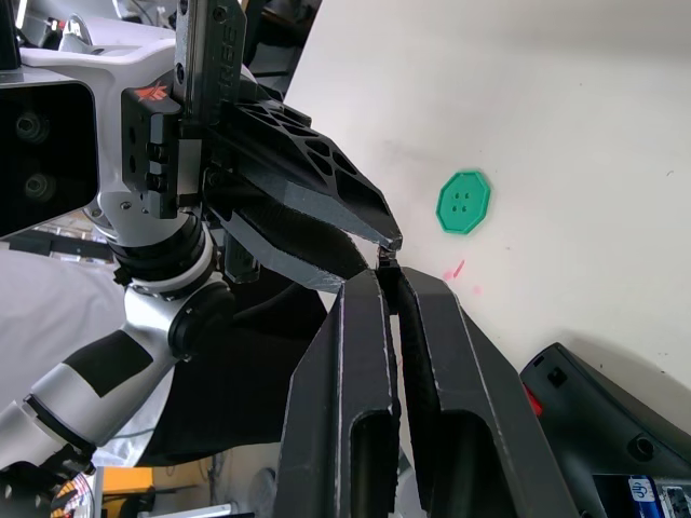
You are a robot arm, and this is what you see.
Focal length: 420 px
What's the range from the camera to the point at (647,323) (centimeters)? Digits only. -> 19.2
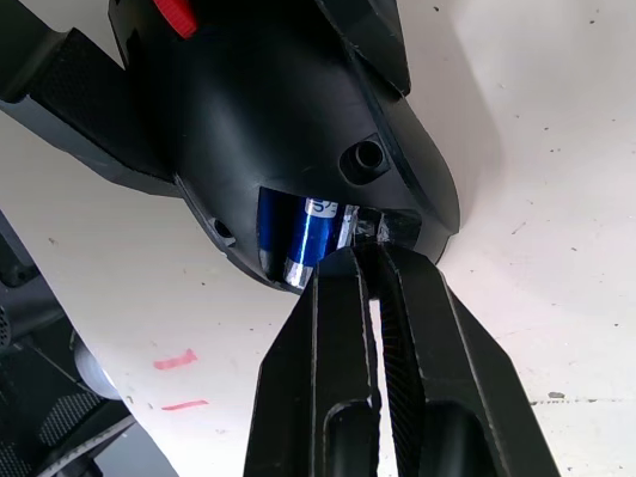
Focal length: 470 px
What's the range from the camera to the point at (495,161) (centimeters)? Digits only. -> 11.3
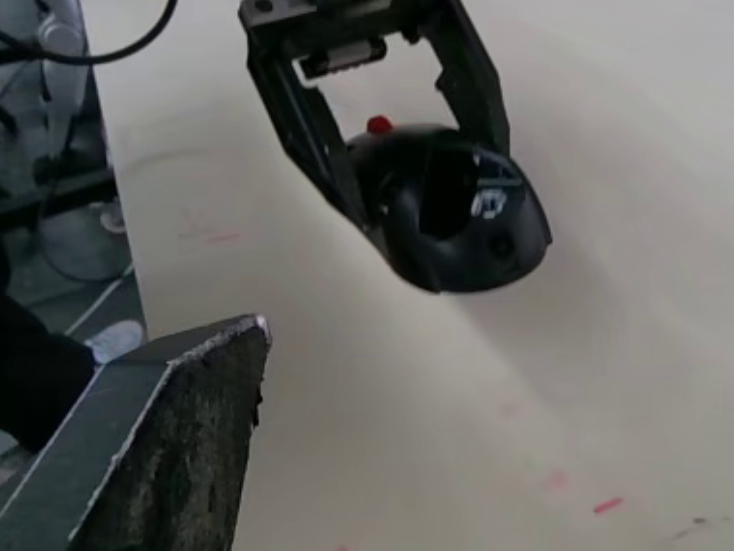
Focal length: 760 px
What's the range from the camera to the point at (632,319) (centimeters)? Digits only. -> 31.2
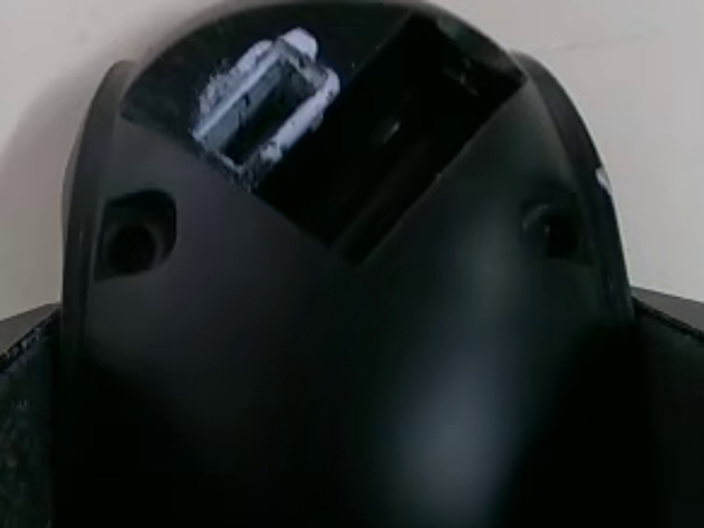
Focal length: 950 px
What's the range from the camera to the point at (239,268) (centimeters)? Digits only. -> 8.7
